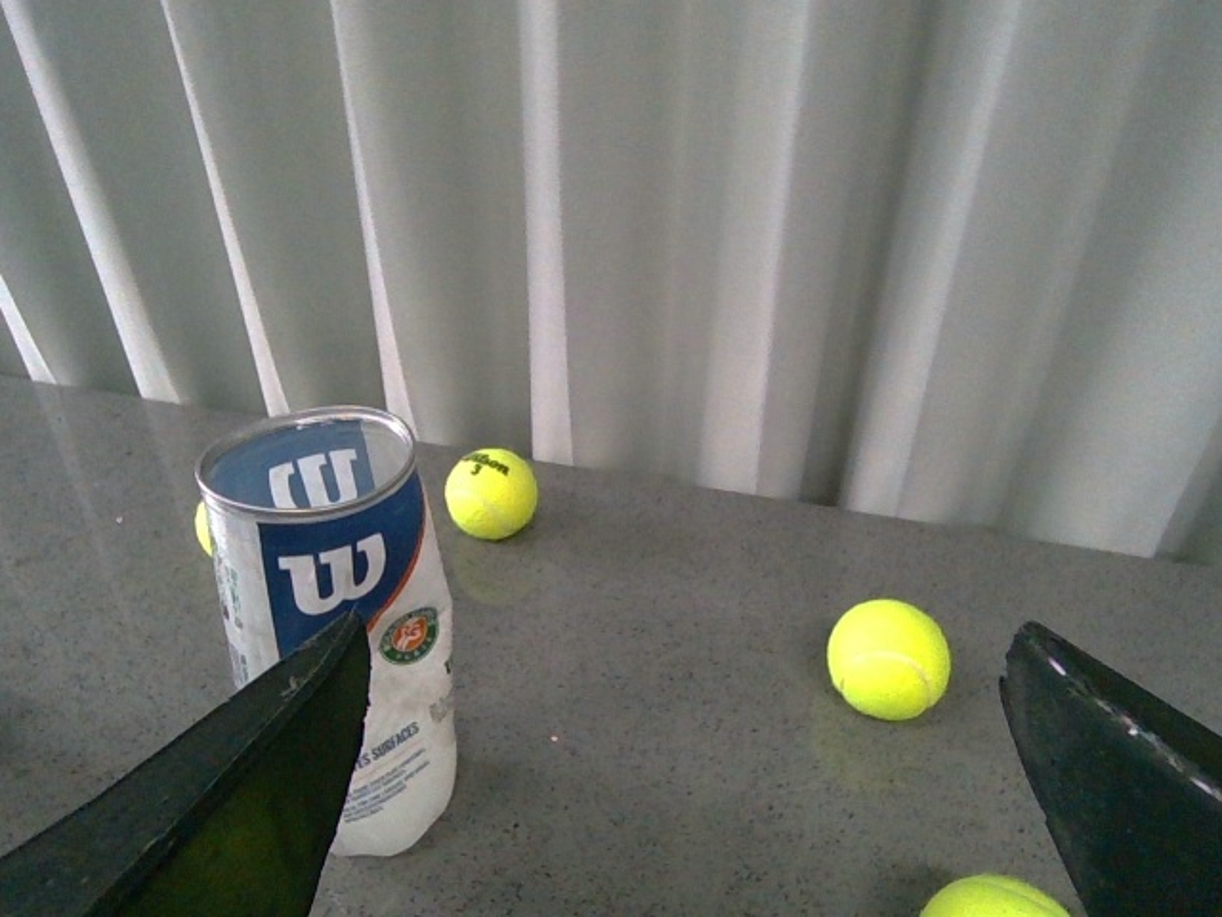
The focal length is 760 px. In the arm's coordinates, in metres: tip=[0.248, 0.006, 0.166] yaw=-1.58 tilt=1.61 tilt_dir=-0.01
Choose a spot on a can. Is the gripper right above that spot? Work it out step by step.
Can: pixel (319, 524)
Where the gripper would land: below the image
Offset right in the image ≈ -0.104 m
Offset up in the image ≈ 0.130 m
Image right, in the arm's axes = (cos(yaw), sin(yaw)) = (cos(-1.58), sin(-1.58)) = (-0.009, -1.000)
Image up, in the arm's axes = (-sin(yaw), cos(yaw)) = (1.000, -0.009)
Move = offset right × image right + offset up × image up = -0.104 × (-0.009, -1.000) + 0.130 × (1.000, -0.009) = (0.131, 0.103) m
New position = tip + move = (0.248, 0.006) + (0.131, 0.103) = (0.379, 0.109) m
Length of the move = √(0.131² + 0.103²) = 0.167 m
Lined up (within 0.02 m)? 0.167 ≥ 0.02, so no
